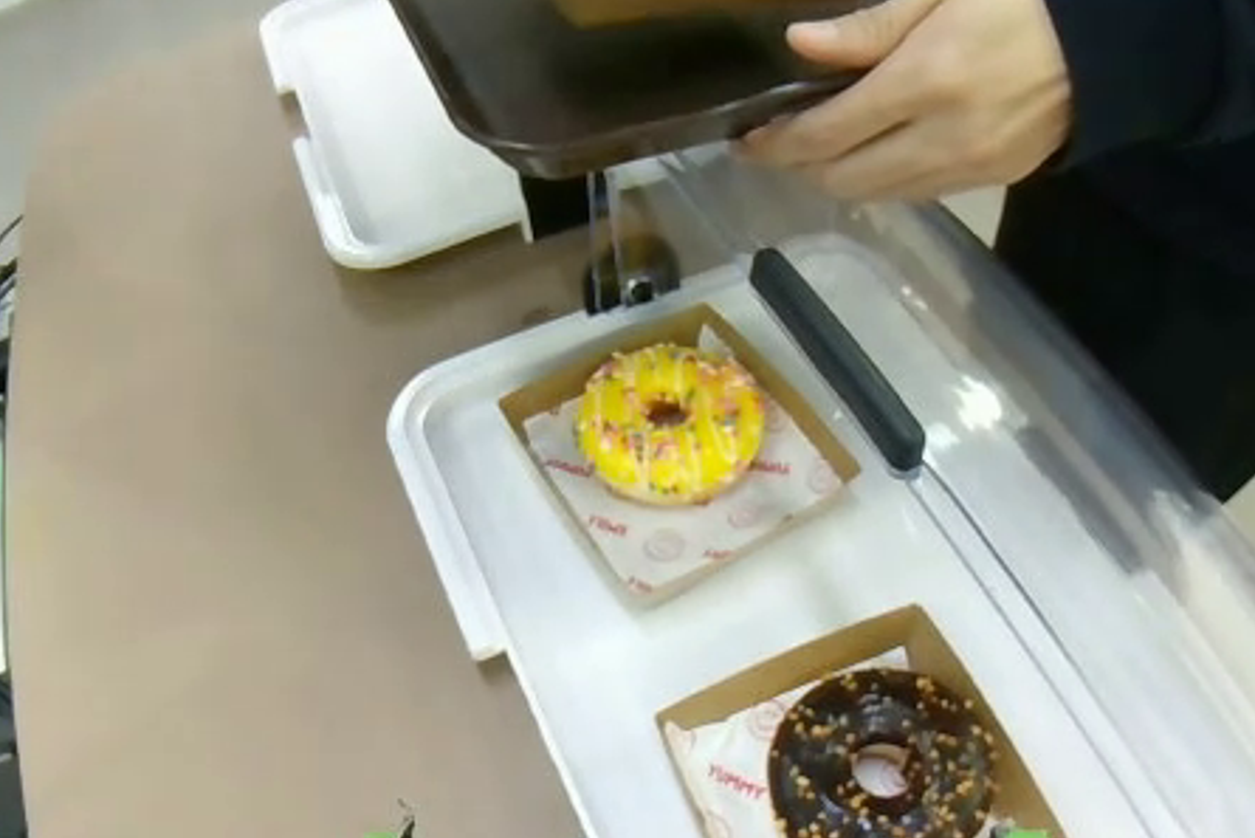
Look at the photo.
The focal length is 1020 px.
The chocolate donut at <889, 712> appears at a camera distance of 41.2 cm.
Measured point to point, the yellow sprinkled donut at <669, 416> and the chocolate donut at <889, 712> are 18.9 cm apart.
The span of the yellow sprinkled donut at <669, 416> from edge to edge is 9.3 cm.
